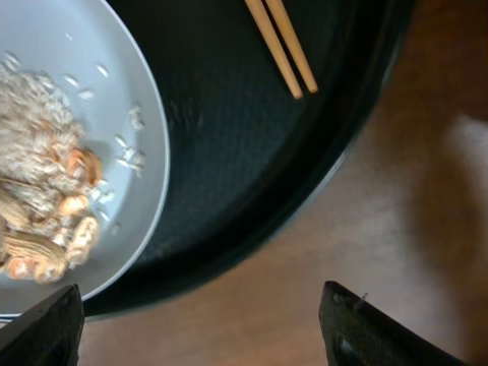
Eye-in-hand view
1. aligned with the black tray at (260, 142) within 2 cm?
No
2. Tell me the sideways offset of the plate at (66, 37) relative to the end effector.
6.4 cm left.
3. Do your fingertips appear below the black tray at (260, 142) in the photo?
Yes.
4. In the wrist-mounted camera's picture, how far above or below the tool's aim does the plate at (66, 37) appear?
A correction of 6.6 cm up.
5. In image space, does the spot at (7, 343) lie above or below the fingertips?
The spot at (7, 343) appears below the fingertips in the photo.
